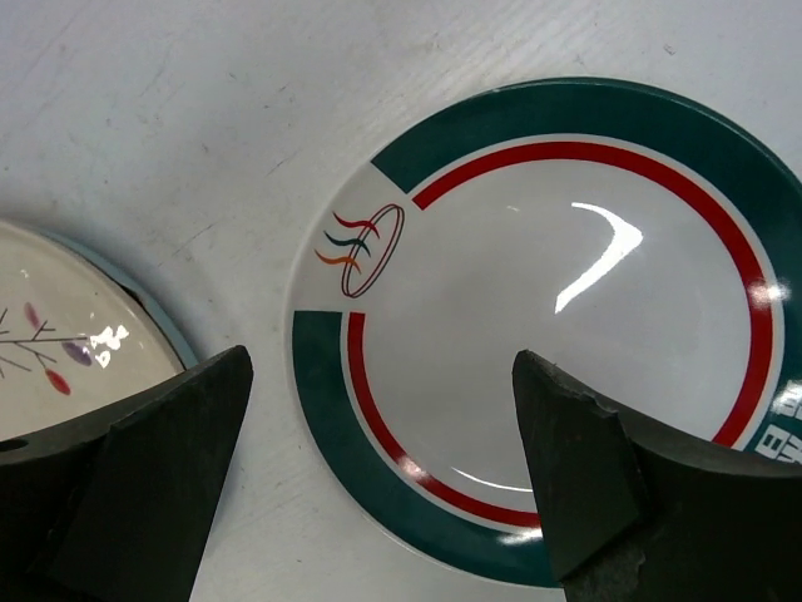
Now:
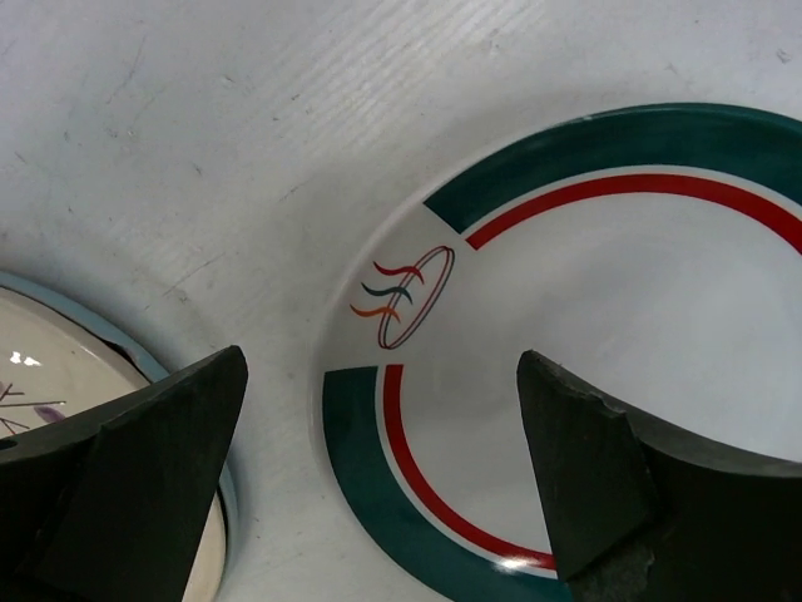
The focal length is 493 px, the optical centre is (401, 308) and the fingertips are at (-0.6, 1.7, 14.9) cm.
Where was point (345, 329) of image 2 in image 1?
[312, 272]
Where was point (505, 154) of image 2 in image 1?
[437, 121]
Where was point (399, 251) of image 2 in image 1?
[354, 204]
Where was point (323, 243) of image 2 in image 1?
[302, 210]
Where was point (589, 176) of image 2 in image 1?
[512, 143]
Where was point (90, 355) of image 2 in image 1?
[111, 296]
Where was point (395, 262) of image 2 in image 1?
[352, 215]
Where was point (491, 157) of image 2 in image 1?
[425, 124]
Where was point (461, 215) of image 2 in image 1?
[406, 176]
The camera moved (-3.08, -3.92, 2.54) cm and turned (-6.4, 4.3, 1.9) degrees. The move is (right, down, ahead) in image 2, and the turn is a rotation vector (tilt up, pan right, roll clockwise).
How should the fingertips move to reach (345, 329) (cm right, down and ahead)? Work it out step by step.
Same point in image 1: (312, 272)
Lens distortion: small
Corrected for the turn = (312, 272) rotated by (6.4, -4.3, -1.9) degrees = (269, 219)
Disparity in y = 219 - 329 = -110 px
Pixels from centre = 219 - 308 = -89 px
Depth = (focal length * move down - pixels from centre * move ahead) / disparity = (493 * (-3.92) - (-89) * 2.54) / (-110) = (-1932.56 - (-226.06)) / (-110) = -1706.5 / (-110) = 15.5 cm
Right of the camera = (x - centre x) * depth / focal length = (345 - 401) * 15.5 / 493 = -1.8 cm
Down from the camera = (y - centre y) * depth / focal length = (329 - 308) * 15.5 / 493 = 0.7 cm
Offset = (right, down, depth) - fingertips = (-1.8, 0.7, 15.5) - (-0.6, 1.7, 14.9) = (-1.2, -1.0, 0.6) cm
Would the fingertips close on that exact spot? maybe
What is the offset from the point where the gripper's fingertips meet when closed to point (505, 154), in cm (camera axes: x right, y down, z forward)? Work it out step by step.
Same point in image 1: (437, 121)
Lens distortion: small
Corrected for the turn = (437, 121) rotated by (6.4, -4.3, -1.9) degrees = (393, 55)
Disparity in x = 393 - 505 = -112 px
Pixels from centre = 393 - 401 = -8 px
Depth = (focal length * move right - pixels from centre * move ahead) / disparity = (493 * (-3.08) - (-8) * 2.54) / (-112) = (-1518.44 - (-20.32)) / (-112) = -1498.12 / (-112) = 13.4 cm
Right of the camera = (x - centre x) * depth / focal length = (505 - 401) * 13.4 / 493 = 2.8 cm
Down from the camera = (y - centre y) * depth / focal length = (154 - 308) * 13.4 / 493 = -4.2 cm
Offset = (right, down, depth) - fingertips = (2.8, -4.2, 13.4) - (-0.6, 1.7, 14.9) = (3.4, -5.9, -1.5) cm
Would the fingertips close on that exact spot? no
